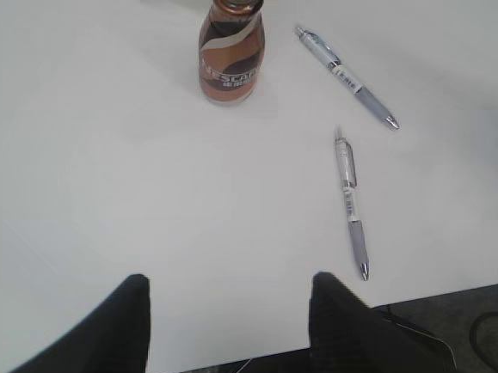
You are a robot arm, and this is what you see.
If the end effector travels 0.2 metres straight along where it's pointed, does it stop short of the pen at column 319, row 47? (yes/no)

yes

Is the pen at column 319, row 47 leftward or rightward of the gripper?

right

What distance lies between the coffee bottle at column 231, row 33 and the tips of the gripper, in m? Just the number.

0.250

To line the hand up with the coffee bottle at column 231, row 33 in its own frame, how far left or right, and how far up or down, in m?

right 0.002 and up 0.070

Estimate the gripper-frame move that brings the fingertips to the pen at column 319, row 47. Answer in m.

right 0.095, up 0.055 and forward 0.365

